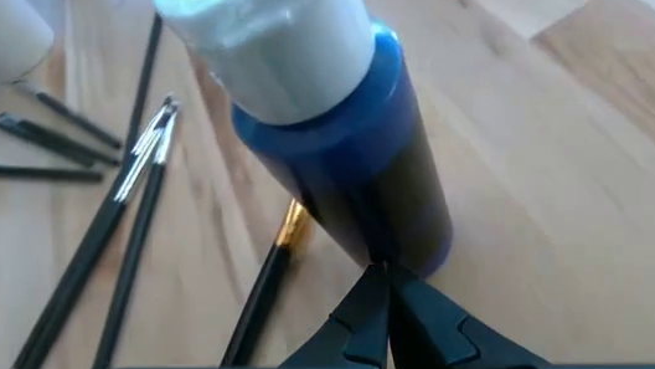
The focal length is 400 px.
Query: In the frame, is the dark-handled brush at <55, 104> to the right or to the left of the thin black-handled brush at <292, 239>?
Result: Left.
Query: Does the cup at <0, 31> appear to the left or to the right of the thin black-handled brush at <292, 239> in the frame?
Result: Left.
Query: Against the dark-handled brush at <55, 104>, is the thin black-handled brush at <292, 239> farther from or nearer to the camera? Reply farther or closer.
Result: Closer.
